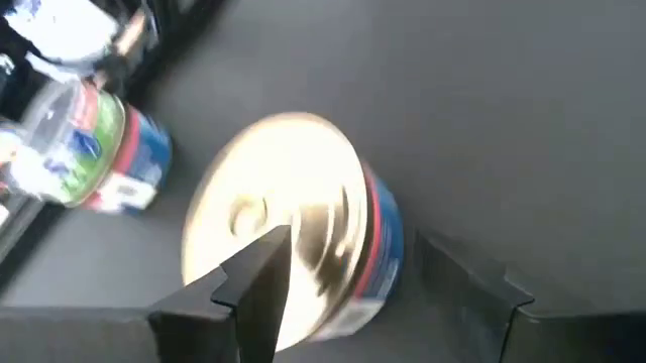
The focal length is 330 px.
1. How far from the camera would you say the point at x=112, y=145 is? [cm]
21.9
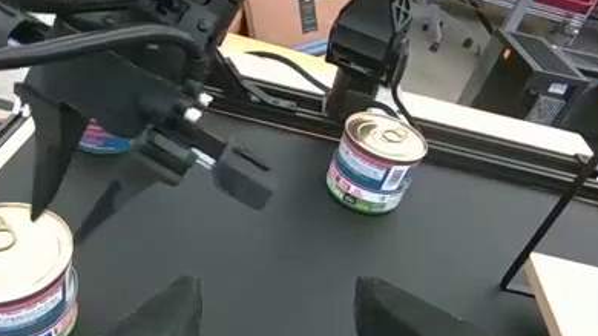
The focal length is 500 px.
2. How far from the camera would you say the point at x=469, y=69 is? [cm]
342.7
